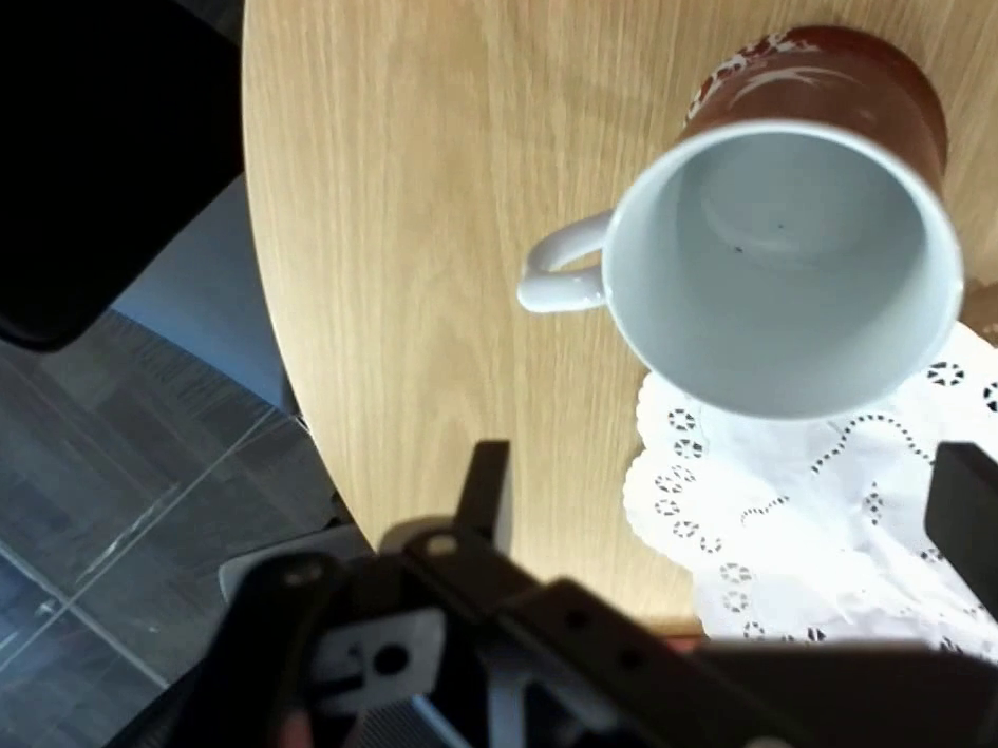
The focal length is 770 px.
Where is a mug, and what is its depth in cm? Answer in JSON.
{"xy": [774, 277], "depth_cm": 28.7}
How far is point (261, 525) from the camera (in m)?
1.931
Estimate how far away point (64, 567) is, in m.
2.433
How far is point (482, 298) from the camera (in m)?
0.353
